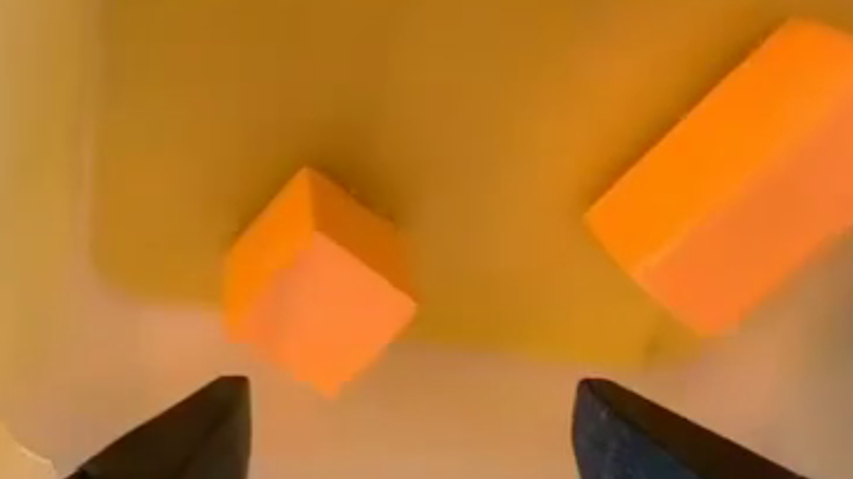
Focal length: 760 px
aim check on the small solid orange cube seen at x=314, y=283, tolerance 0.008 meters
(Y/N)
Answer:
N.
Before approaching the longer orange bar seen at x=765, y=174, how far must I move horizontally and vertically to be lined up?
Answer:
Right 0.071 meters / up 0.025 meters.
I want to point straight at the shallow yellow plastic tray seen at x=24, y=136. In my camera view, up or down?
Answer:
Up.
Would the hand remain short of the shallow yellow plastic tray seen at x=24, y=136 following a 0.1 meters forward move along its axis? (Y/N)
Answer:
N.
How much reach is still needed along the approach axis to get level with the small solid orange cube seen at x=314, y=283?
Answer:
0.050 meters.
